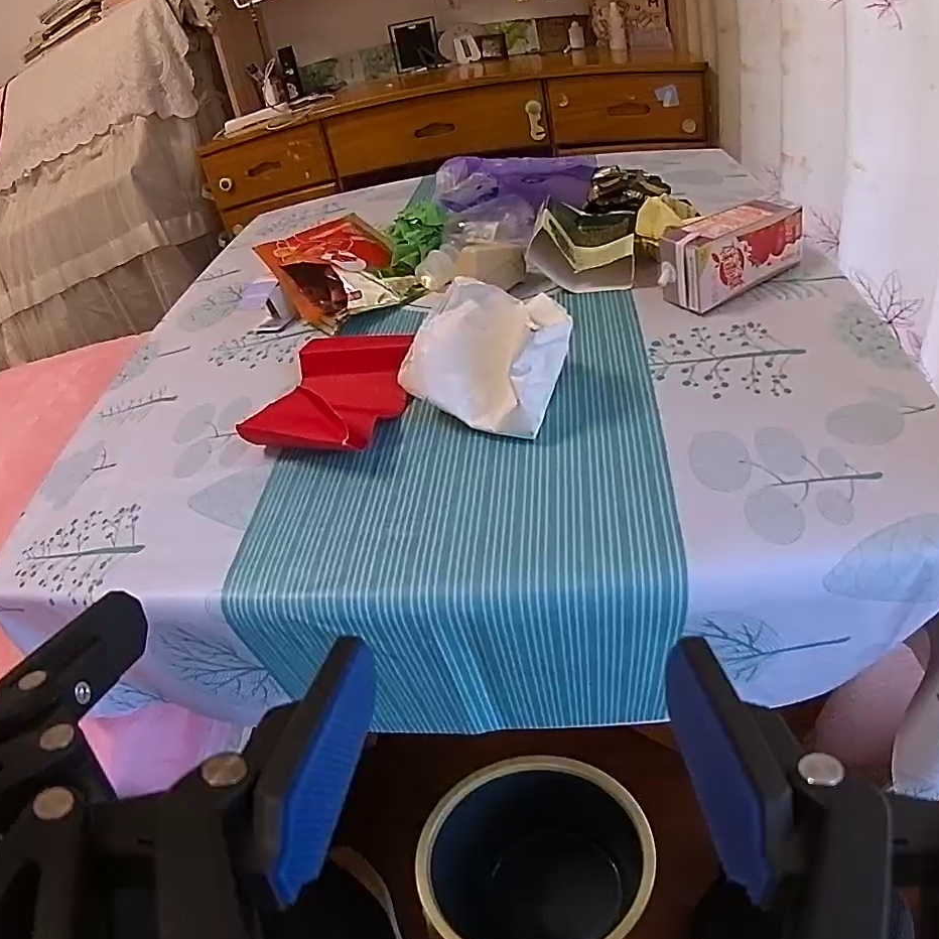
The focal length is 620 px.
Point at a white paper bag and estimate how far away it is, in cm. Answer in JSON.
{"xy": [487, 359], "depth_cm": 32.5}
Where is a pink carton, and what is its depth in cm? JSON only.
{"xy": [710, 259], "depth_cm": 38.4}
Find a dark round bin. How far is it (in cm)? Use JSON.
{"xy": [537, 859], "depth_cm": 73.1}
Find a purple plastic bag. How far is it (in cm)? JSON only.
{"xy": [464, 181], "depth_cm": 51.1}
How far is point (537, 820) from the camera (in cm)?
70.8
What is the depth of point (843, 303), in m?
0.400
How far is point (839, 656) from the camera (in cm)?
29.8
